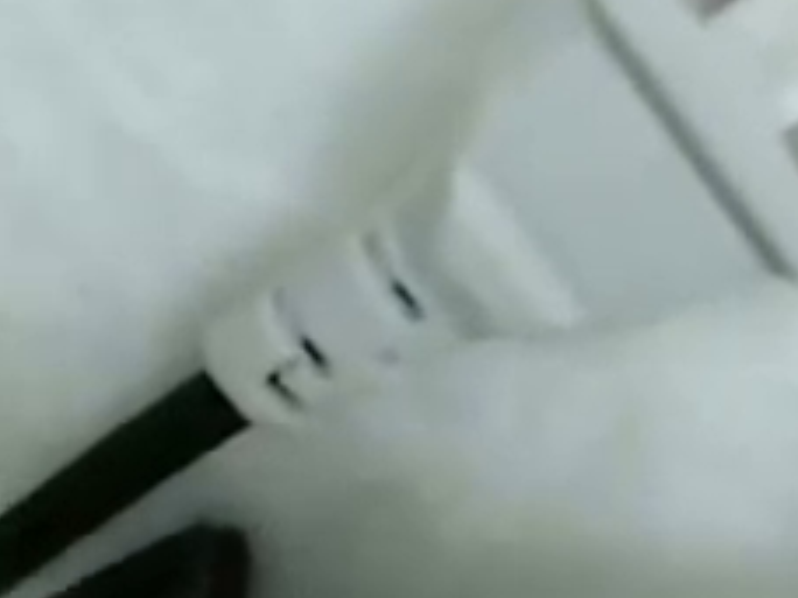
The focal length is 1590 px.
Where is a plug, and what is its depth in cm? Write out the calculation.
Location: (621, 183)
Opposite edges: (512, 31), (770, 277)
Size in pixels = √((770 − 512)² + (277 − 31)²) = 356 px
Physical size ≈ 2.1 cm
Distance = focal length × physical size ÷ size in pixels = 1590 × 2.1 ÷ 356 = 9.4 cm
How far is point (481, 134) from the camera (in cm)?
9.0
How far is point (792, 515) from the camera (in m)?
0.113
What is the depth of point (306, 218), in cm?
10.4
